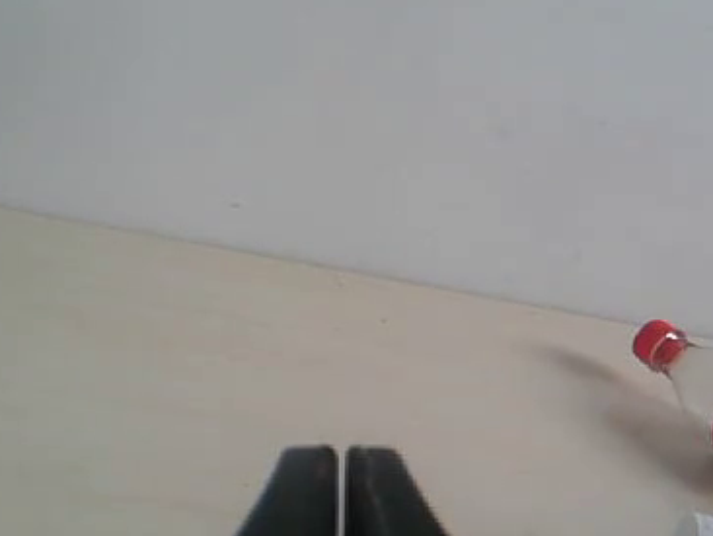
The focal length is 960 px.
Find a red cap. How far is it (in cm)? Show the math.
Position in the image: (659, 344)
Opposite edges: (640, 360), (675, 326)
Span in the image = √((675 - 640)² + (360 - 326)²) = 49 px
True span ≈ 3.1 cm
Depth = focal length · true span / span in the image = 960 · 3.1 / 49 = 60.7 cm
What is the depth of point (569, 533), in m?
0.481
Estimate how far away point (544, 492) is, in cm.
50.7
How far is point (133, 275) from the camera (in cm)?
63.5
